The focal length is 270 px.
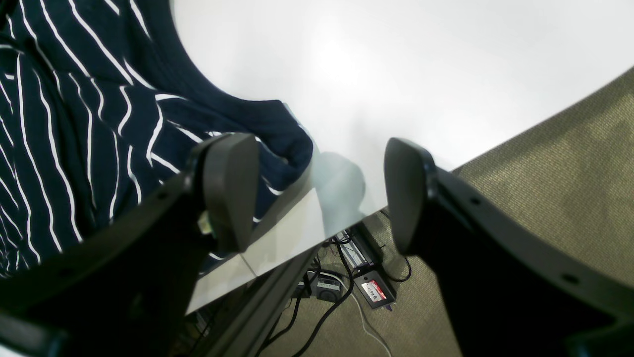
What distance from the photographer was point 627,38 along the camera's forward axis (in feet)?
0.406

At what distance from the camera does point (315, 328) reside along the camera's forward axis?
1.085m

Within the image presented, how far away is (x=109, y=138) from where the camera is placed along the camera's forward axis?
221 millimetres

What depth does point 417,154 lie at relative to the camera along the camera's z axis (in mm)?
86

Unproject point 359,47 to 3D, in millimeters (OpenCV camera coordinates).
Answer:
(24, -76, 157)

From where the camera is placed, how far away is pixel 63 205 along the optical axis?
0.815 ft

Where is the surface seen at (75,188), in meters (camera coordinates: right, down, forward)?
(-0.219, 0.008, 0.243)

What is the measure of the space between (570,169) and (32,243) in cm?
107.8

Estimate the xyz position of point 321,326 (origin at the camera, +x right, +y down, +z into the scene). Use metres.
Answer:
(0.015, 0.588, 1.081)

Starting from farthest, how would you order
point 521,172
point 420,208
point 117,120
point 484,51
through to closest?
point 521,172
point 117,120
point 484,51
point 420,208

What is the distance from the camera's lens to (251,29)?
0.171 metres

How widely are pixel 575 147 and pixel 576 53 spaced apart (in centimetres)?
80.6

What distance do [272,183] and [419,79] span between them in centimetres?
10.7

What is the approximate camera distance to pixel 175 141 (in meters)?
0.201

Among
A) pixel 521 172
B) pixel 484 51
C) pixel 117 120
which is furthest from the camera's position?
pixel 521 172

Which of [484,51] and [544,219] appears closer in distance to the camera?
[484,51]

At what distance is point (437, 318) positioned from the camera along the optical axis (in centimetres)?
93.6

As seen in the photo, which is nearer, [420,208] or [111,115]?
[420,208]

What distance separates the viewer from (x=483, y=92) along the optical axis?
145 millimetres

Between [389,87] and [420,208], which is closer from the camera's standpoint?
[420,208]

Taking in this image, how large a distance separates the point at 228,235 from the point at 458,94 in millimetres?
138

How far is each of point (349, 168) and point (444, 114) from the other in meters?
0.062

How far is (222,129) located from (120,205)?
0.408 feet
